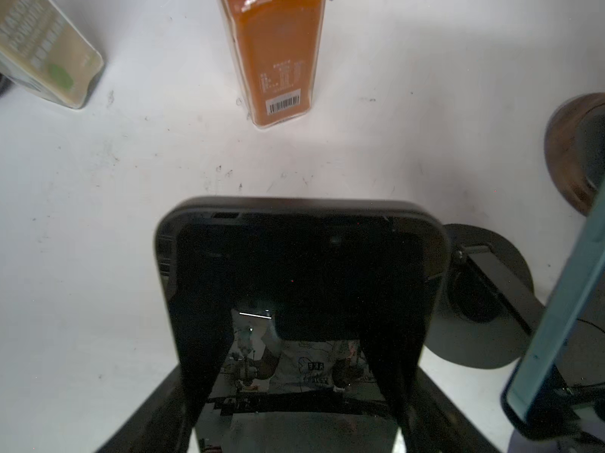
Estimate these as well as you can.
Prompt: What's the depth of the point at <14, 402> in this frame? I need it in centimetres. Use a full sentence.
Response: Measured from the camera, the point at <14, 402> is 14 centimeters away.

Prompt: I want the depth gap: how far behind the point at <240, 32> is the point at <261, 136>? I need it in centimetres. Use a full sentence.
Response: Along the optical axis, the point at <261, 136> is offset behind the point at <240, 32> by 7 centimeters.

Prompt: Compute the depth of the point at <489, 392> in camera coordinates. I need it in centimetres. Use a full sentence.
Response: The z-distance from the camera to the point at <489, 392> is 16 centimeters.

